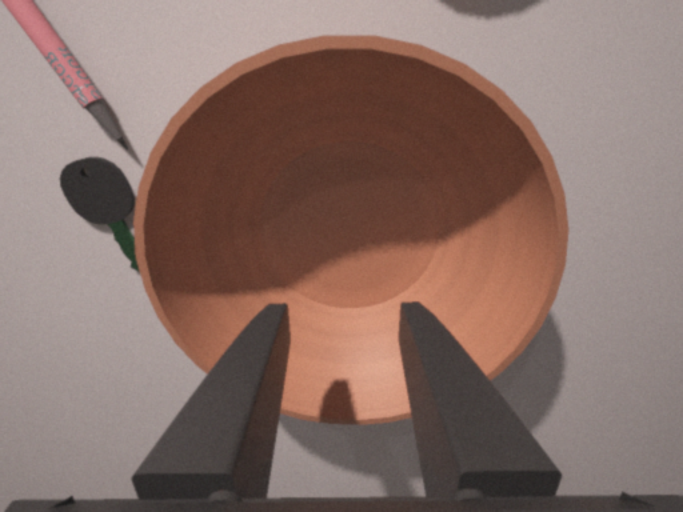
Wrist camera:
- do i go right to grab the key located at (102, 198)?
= no
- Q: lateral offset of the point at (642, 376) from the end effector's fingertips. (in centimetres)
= right: 14.9
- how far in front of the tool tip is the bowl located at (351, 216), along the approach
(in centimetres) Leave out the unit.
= 4.6
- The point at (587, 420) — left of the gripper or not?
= no
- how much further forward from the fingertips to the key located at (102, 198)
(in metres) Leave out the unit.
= 0.050
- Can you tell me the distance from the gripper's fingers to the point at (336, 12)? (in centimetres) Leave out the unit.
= 10.2
